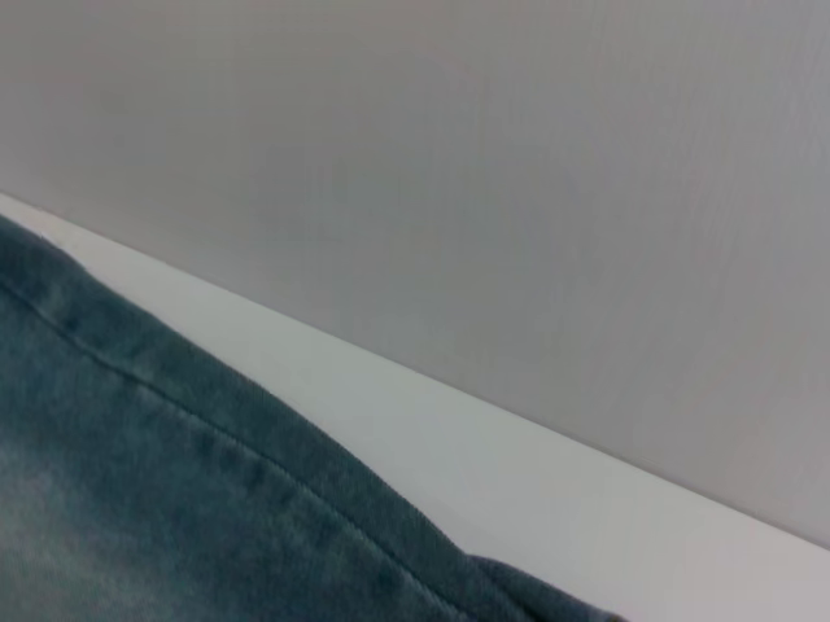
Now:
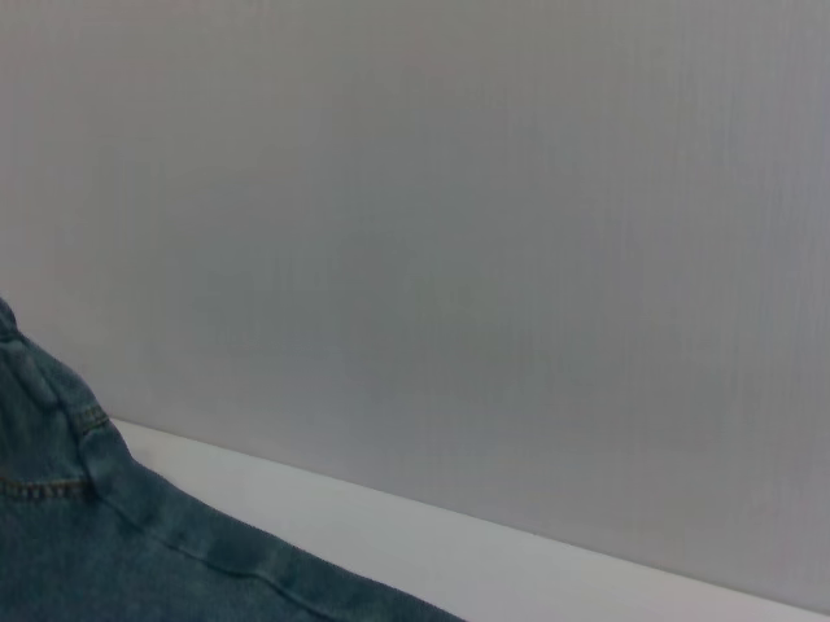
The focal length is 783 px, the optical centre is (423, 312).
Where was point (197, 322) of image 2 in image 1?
[77, 82]
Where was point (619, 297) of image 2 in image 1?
[498, 116]
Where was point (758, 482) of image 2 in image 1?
[596, 321]
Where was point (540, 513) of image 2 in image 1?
[397, 328]
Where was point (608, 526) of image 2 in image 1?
[457, 347]
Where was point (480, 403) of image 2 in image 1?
[353, 211]
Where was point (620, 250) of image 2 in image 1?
[506, 65]
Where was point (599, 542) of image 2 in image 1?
[447, 361]
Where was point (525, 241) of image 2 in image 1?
[415, 41]
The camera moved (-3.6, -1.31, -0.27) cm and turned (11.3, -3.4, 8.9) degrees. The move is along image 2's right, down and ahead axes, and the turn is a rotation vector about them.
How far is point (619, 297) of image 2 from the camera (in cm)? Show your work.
In image 1: (498, 116)
Lens distortion: small
Without the rotation = (498, 116) rotated by (-11.3, 3.4, -8.9) degrees = (523, 261)
Disparity in x = 523 - 619 = -96 px
Pixels from centre = 523 - 423 = 100 px
Depth = (focal length * move right - pixels from centre * move ahead) / disparity = (783 * (-3.6) - 100 * (-0.27)) / (-96) = (-2818.8 - (-27)) / (-96) = -2791.8 / (-96) = 29.1 cm
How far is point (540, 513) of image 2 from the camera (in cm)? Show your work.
In image 1: (397, 328)
Lens distortion: small
Without the rotation = (397, 328) rotated by (-11.3, 3.4, -8.9) degrees = (458, 485)
Disparity in x = 458 - 540 = -82 px
Pixels from centre = 458 - 423 = 35 px
Depth = (focal length * move right - pixels from centre * move ahead) / disparity = (783 * (-3.6) - 35 * (-0.27)) / (-82) = (-2818.8 - (-9.45)) / (-82) = -2809.35 / (-82) = 34.3 cm
